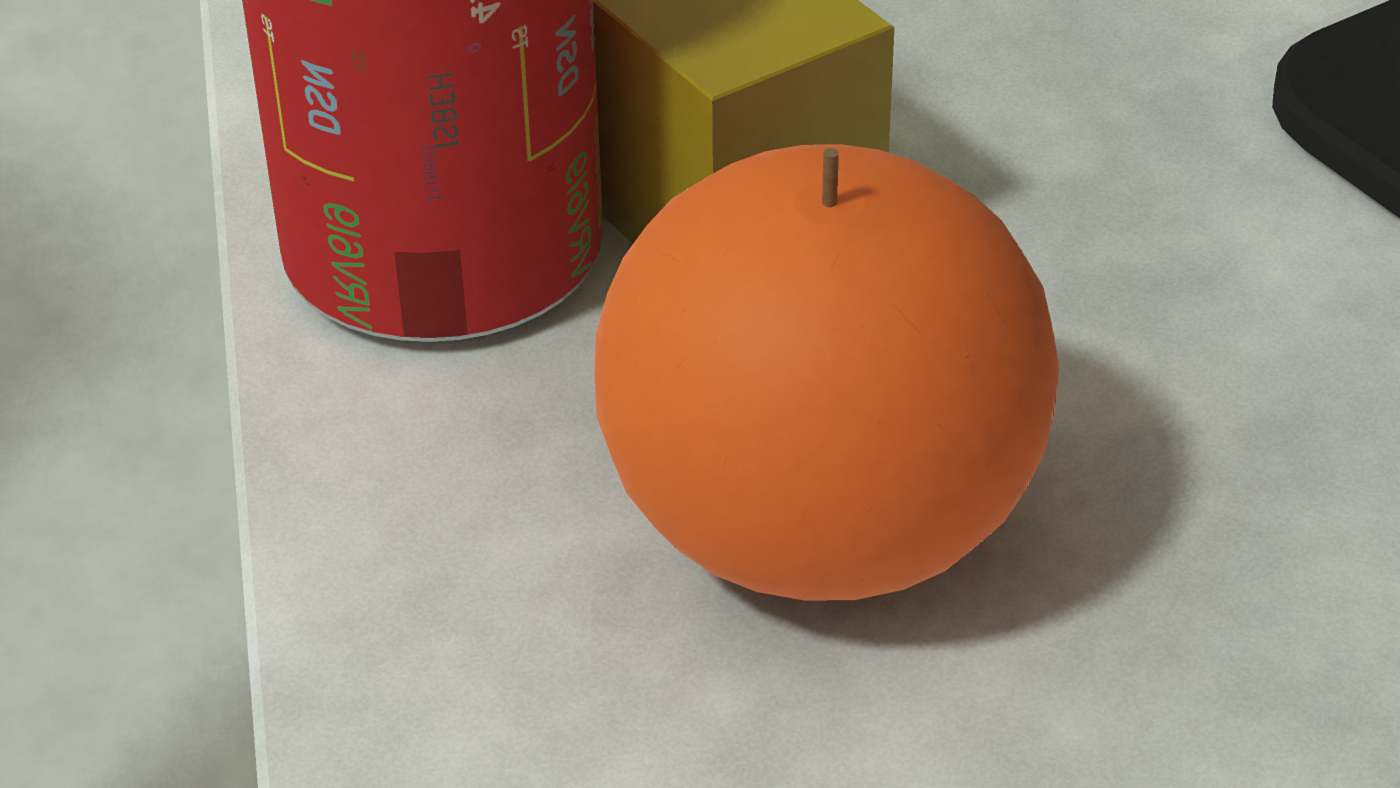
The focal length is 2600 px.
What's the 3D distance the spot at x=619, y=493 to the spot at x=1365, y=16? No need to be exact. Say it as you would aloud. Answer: two hundred seventeen millimetres
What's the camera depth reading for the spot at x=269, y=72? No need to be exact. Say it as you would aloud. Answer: four hundred eighty-three millimetres
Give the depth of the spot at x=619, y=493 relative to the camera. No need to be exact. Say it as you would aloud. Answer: four hundred eighty-two millimetres
